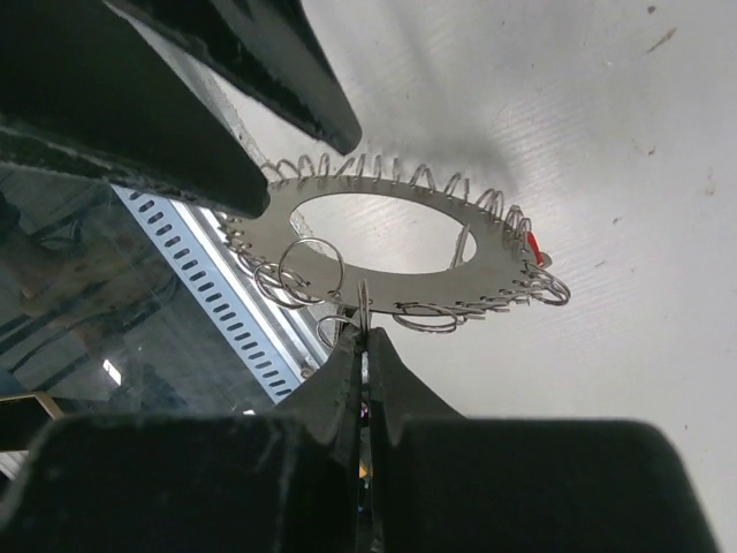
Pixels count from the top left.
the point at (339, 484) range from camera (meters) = 0.054
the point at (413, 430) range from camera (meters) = 0.036
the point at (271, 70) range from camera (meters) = 0.074
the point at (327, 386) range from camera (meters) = 0.092
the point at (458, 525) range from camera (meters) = 0.029
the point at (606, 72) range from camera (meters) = 0.240
